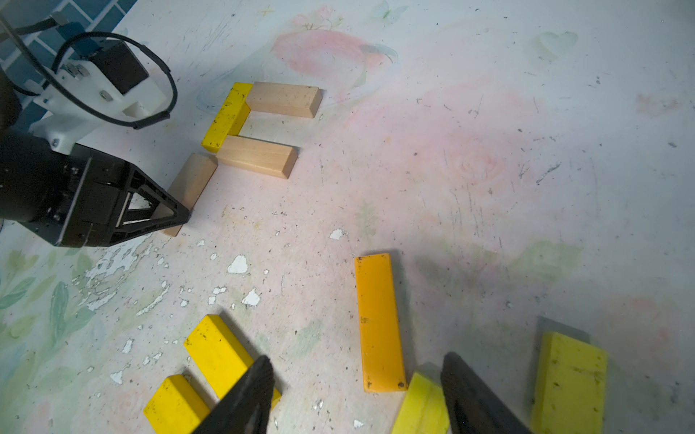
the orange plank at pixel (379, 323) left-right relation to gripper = right
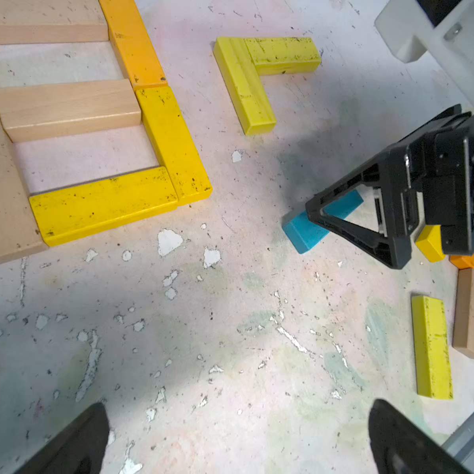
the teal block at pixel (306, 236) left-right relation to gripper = right
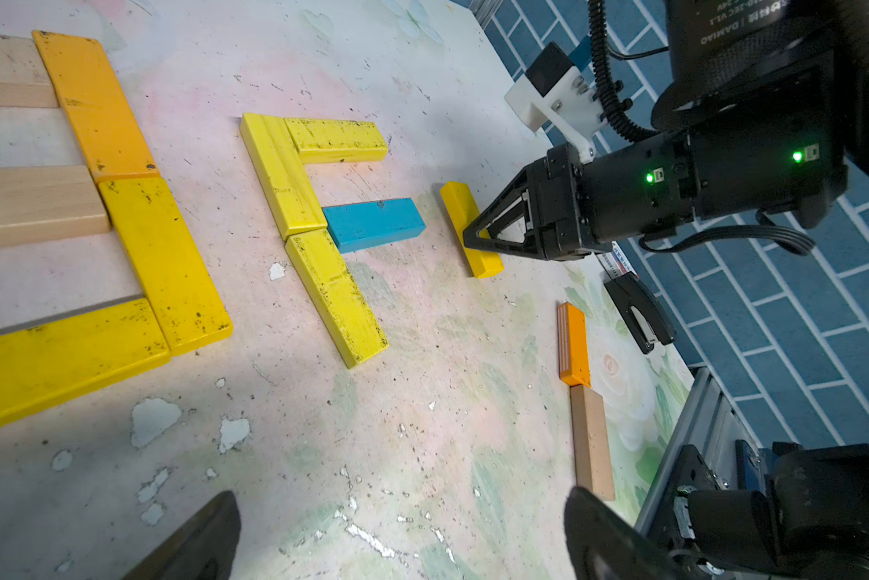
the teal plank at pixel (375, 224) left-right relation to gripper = left
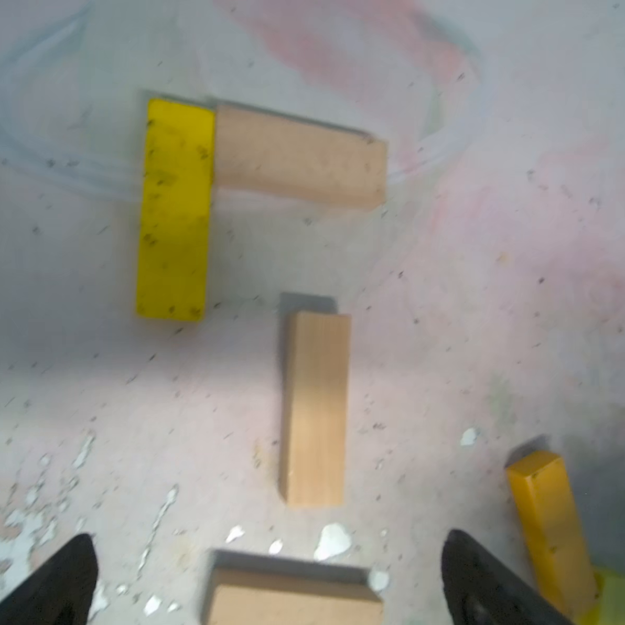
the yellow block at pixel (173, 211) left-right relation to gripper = left
